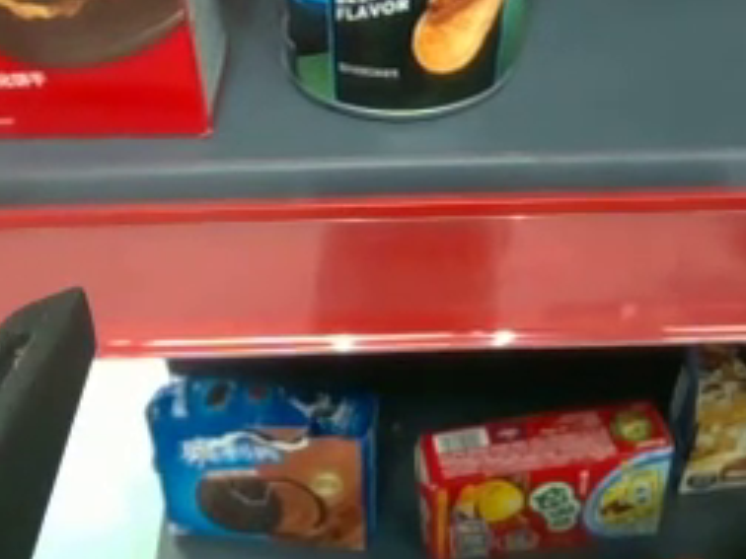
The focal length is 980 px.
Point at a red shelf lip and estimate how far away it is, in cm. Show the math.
Pixel: (407, 273)
Edge pixels: (538, 195), (542, 343)
Size in the image = √((542 − 538)² + (343 − 195)²) = 148 px
Physical size ≈ 3.9 cm
Distance = focal length × physical size ÷ size in the image = 980 × 3.9 ÷ 148 = 25.8 cm
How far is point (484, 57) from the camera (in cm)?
25.4
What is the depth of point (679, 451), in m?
0.605
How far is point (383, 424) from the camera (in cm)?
61.3
